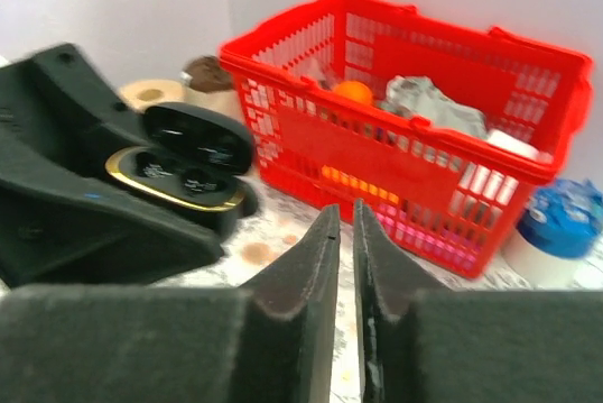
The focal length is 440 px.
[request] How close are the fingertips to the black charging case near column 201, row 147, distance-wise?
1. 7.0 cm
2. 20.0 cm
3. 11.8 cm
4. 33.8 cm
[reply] 1
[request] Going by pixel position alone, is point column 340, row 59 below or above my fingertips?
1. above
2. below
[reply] 1
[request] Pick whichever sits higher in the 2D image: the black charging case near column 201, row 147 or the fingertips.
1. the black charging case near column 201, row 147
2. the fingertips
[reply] 1
